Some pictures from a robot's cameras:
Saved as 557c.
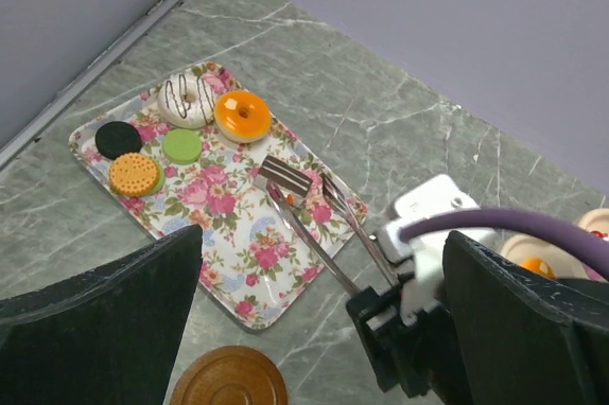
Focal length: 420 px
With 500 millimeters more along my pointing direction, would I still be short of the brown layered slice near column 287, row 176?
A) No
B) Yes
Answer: A
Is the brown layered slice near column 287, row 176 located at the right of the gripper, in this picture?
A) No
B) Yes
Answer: A
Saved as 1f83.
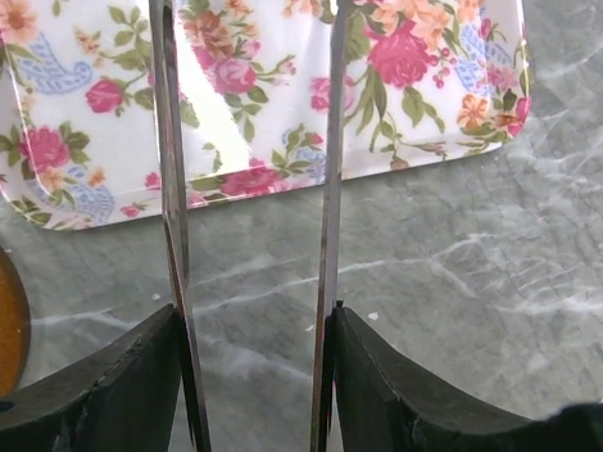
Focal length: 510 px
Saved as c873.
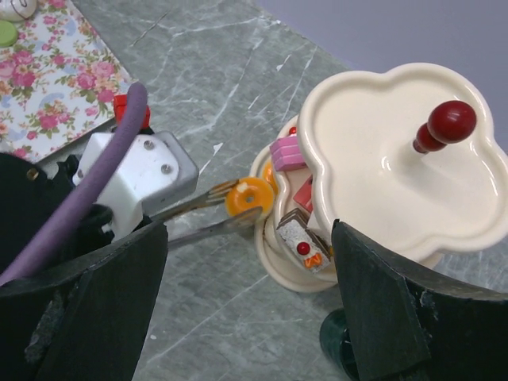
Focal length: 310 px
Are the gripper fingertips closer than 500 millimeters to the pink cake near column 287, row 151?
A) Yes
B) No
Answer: A
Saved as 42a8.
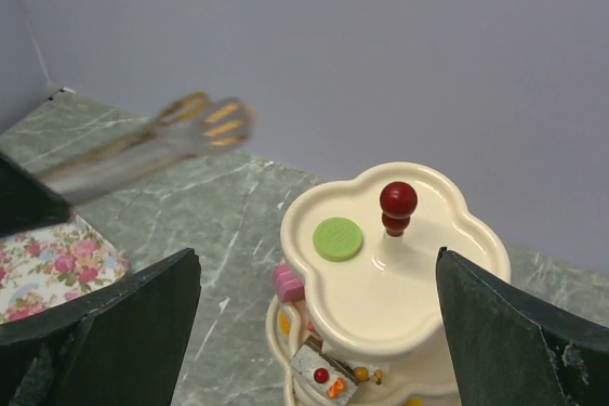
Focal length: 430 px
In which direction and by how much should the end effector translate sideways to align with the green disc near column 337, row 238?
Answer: Right: 8 millimeters
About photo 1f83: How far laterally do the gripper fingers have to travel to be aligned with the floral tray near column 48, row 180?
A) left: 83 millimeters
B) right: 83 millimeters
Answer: A
